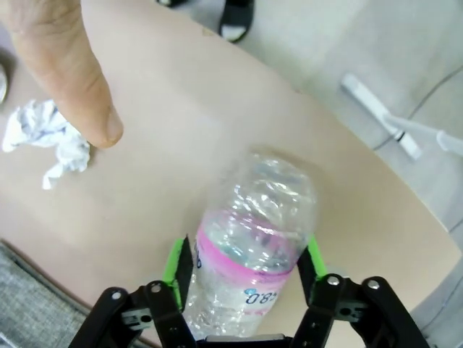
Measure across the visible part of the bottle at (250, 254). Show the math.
Real span ≈ 5.1 cm
Endpoints: (198, 230), (289, 272)
Apparent span = √((289 − 198)² + (272 − 230)²) = 100 px
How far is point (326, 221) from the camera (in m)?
0.16
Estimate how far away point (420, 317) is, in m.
1.28
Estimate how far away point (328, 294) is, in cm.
9.2
